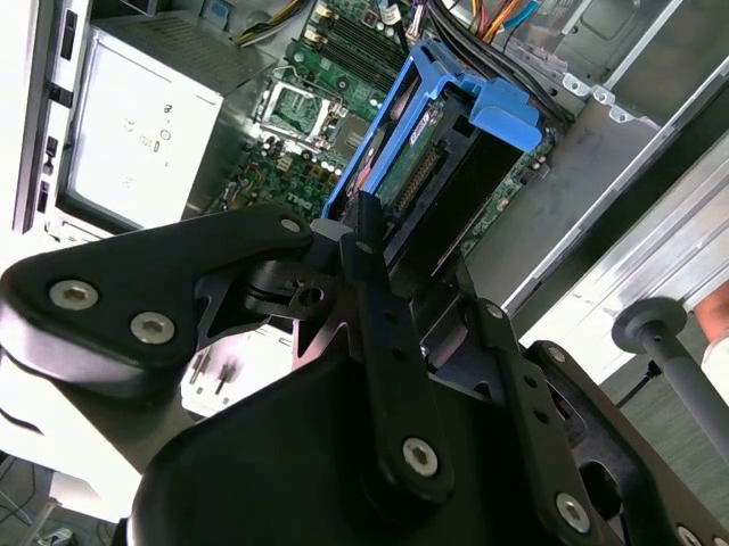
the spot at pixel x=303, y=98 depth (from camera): 401 mm.
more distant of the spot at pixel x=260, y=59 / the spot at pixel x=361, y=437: The spot at pixel x=260, y=59.
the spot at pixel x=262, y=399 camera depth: 70 mm.
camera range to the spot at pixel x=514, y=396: 87 mm.
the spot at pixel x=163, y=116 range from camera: 278 mm.
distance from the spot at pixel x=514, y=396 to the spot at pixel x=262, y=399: 49 mm.
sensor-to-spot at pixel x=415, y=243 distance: 136 mm.
